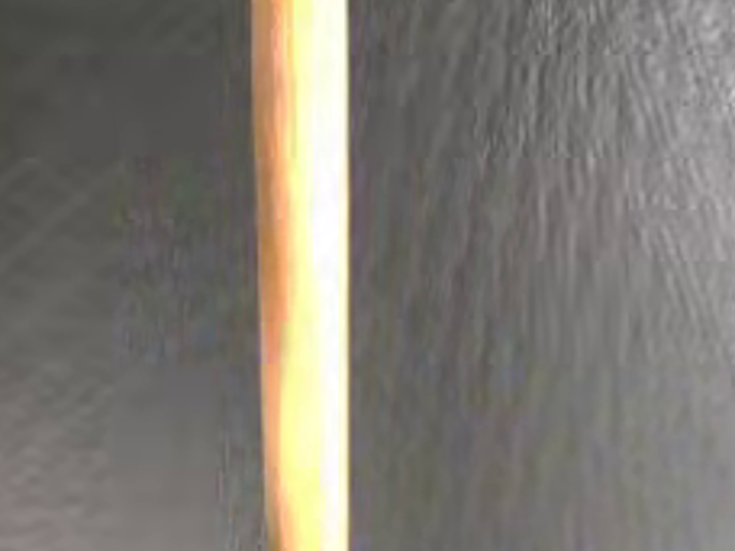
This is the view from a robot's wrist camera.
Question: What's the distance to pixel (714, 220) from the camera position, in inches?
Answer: 5.3in

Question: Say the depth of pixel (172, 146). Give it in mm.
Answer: 122mm

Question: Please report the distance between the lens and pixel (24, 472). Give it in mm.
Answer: 133mm

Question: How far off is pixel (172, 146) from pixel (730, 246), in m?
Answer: 0.071m

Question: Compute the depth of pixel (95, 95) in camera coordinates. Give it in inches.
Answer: 4.7in

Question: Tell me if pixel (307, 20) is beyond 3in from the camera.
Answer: Yes

